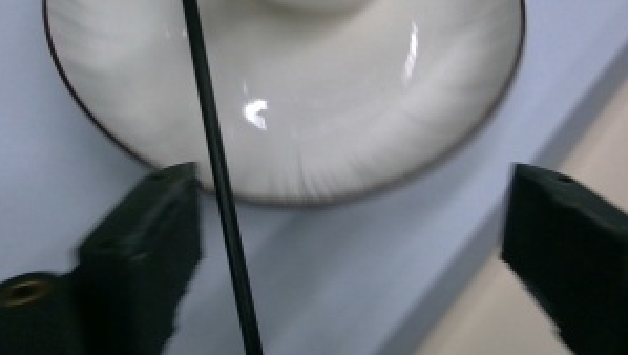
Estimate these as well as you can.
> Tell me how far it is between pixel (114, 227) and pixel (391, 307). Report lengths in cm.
Around 11.9 cm.
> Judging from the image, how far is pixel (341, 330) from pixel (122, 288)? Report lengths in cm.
Around 11.1 cm.
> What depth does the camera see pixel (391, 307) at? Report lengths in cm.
Around 16.7 cm.
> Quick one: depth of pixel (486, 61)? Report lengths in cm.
Around 17.7 cm.
